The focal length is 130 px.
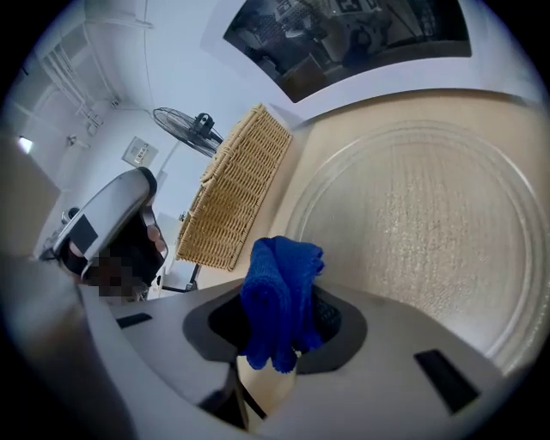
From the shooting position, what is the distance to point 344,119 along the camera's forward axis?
0.167 m

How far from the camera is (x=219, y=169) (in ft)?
0.568

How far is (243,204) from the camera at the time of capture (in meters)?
0.208

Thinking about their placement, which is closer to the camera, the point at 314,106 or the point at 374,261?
the point at 374,261

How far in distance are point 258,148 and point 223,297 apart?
220mm

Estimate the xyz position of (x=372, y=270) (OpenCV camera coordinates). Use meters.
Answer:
(0.071, 0.039, 0.079)

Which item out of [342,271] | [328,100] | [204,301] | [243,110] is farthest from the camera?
[243,110]

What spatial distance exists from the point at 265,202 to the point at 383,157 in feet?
0.585

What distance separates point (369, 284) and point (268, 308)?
0.074 m

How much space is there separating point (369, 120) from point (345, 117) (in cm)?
5.0

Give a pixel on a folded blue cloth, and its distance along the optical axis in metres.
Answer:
[279, 292], 0.070 metres

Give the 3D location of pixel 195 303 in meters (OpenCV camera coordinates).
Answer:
(-0.045, 0.049, 0.058)

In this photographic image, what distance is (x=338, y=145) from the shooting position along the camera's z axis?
0.510 feet

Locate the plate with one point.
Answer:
(430, 224)

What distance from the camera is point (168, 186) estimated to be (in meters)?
2.207

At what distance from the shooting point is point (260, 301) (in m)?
0.073

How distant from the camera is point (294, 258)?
0.317 ft

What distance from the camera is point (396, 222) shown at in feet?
0.258

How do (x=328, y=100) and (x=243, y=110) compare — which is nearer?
(x=328, y=100)
